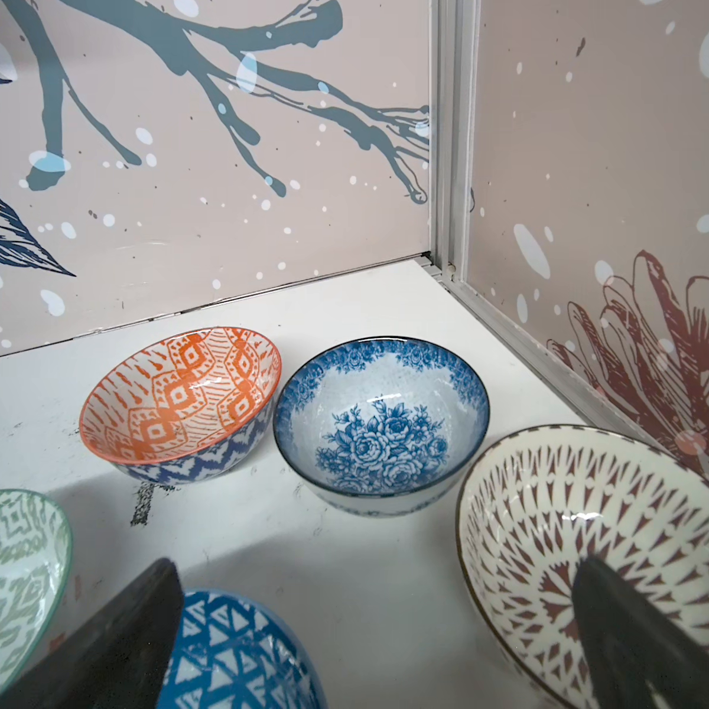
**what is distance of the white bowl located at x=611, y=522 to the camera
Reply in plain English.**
The depth of the white bowl located at x=611, y=522 is 19.2 centimeters.

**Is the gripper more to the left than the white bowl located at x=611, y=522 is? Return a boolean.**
True

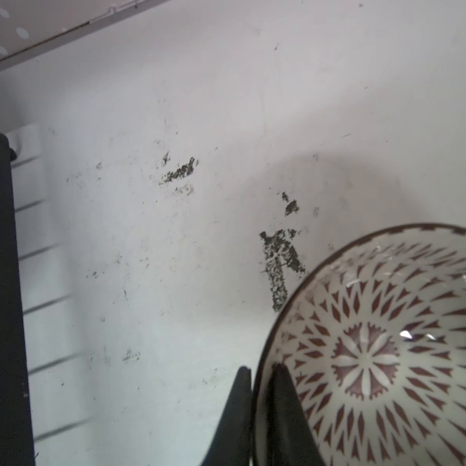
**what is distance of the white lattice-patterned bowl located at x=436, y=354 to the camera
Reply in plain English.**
The depth of the white lattice-patterned bowl located at x=436, y=354 is 10.4 centimeters.

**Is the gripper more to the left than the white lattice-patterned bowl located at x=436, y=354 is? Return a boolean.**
True

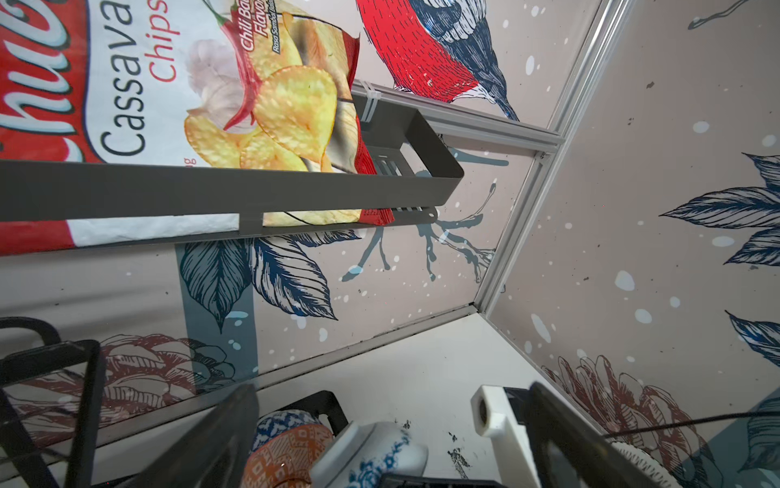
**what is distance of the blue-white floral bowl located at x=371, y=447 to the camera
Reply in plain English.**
The depth of the blue-white floral bowl located at x=371, y=447 is 20.4 centimeters.

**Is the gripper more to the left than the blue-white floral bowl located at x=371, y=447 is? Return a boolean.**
False

